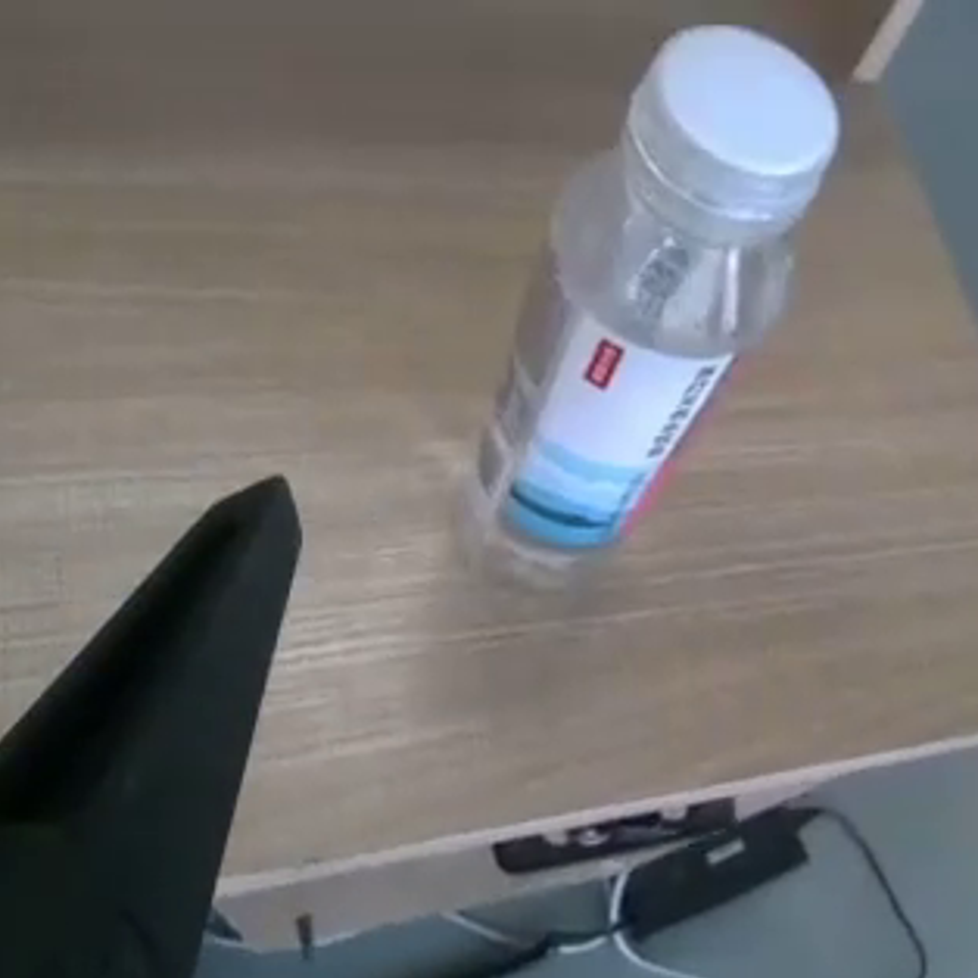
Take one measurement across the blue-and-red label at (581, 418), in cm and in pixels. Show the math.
Real span: about 4.5 cm
Edge pixels: (513, 377), (659, 466)
Span in pixels = sqrt((659 - 513)^2 + (466 - 377)^2) = 171 px
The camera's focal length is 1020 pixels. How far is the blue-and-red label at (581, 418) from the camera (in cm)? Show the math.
Distance = focal length * real span / span in pixels = 1020 * 4.5 / 171 = 26.8 cm
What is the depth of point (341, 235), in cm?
39.8
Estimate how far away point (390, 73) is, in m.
0.44
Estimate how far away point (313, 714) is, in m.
0.32
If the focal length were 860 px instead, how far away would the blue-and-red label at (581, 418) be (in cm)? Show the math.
Distance = focal length * real span / span in pixels = 860 * 4.5 / 171 = 22.6 cm
